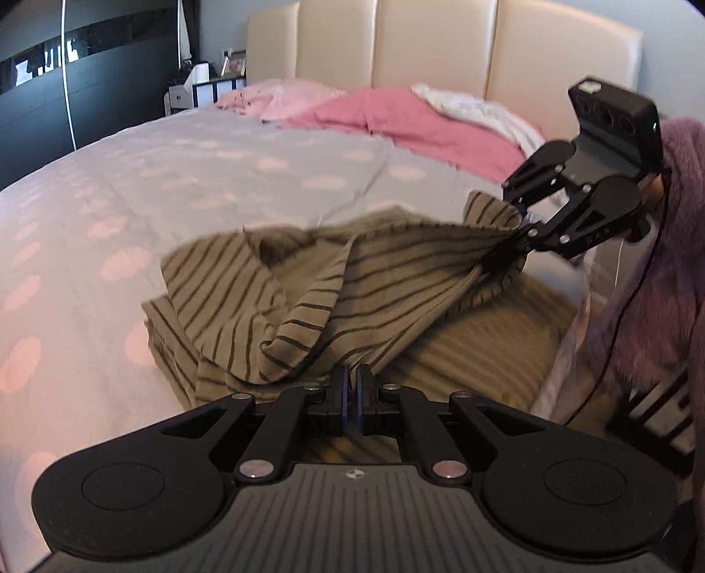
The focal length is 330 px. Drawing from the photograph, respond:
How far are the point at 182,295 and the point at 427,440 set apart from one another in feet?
0.607

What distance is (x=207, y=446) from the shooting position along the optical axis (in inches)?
2.43

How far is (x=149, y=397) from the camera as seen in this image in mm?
197

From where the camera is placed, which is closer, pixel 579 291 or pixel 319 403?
pixel 319 403

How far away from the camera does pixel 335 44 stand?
3.537ft

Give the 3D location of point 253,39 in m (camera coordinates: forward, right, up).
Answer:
(1.317, -0.549, 1.363)

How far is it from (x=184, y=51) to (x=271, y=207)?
7.820 ft

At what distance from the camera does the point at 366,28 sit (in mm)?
959

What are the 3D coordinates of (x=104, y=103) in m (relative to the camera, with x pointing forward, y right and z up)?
(1.458, -1.715, 1.292)

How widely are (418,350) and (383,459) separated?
0.077 meters

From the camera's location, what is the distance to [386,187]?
505 millimetres

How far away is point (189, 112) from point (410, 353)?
1.589 meters

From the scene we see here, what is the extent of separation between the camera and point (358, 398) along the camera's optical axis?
0.108 m

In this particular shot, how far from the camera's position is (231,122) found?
3.150ft

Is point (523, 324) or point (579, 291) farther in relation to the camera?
point (579, 291)

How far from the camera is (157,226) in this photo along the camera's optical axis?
1.284 ft

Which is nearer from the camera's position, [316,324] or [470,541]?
[470,541]
